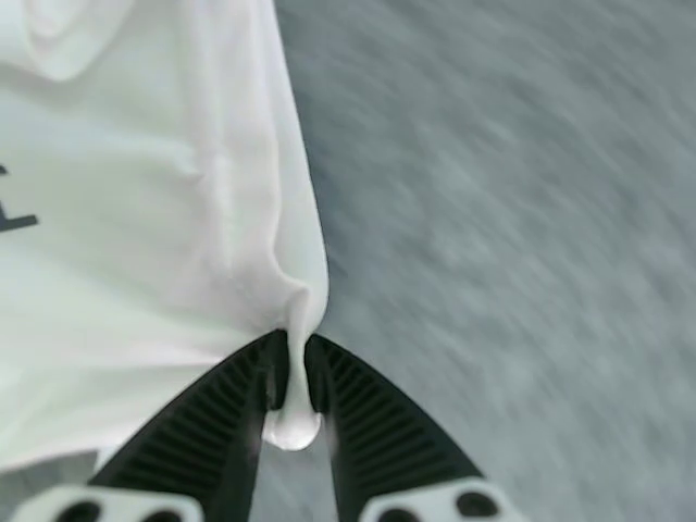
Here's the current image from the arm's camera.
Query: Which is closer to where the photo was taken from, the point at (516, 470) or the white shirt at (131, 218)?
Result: white shirt at (131, 218)
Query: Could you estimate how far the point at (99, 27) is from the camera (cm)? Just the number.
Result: 11.0
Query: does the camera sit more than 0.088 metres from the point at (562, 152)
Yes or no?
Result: Yes
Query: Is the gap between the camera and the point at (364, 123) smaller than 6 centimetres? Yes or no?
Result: No
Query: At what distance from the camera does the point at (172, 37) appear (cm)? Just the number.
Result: 11.0
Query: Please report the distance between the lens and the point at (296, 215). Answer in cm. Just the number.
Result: 12.0
